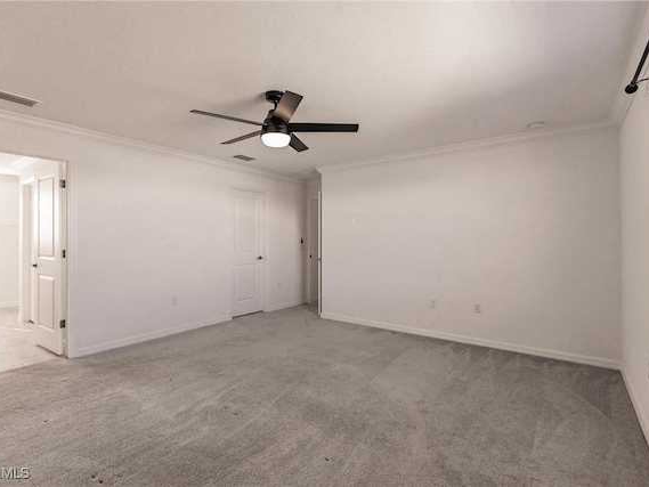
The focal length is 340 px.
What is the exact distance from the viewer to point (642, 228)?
249 centimetres

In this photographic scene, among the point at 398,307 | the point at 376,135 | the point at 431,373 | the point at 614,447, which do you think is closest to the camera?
the point at 614,447

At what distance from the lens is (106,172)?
390 centimetres

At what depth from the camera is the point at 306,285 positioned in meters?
6.84

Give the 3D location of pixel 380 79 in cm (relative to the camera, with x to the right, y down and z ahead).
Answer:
(42, -124, 256)

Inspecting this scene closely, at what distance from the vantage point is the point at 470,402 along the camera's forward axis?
2.70 meters

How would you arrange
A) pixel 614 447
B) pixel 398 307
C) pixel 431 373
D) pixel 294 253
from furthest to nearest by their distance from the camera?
1. pixel 294 253
2. pixel 398 307
3. pixel 431 373
4. pixel 614 447

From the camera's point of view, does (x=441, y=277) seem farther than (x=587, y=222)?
Yes

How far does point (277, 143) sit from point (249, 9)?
105 cm

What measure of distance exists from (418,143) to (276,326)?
319 centimetres

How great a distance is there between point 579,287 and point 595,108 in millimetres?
1778

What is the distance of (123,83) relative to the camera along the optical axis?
2602 millimetres

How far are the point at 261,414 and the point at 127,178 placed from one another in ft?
10.7

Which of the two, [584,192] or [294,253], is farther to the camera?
[294,253]

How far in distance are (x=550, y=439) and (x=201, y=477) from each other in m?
2.15

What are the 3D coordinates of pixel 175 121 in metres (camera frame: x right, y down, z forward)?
(-1.54, -1.25, 3.43)

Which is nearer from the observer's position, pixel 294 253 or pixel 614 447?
pixel 614 447

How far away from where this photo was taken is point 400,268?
4.85 metres

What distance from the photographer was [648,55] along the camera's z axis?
6.82 ft

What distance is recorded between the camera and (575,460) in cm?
201

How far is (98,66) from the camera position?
234 cm

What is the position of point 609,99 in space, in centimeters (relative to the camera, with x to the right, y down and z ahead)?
(246, -124, 299)

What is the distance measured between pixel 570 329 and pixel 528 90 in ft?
8.28
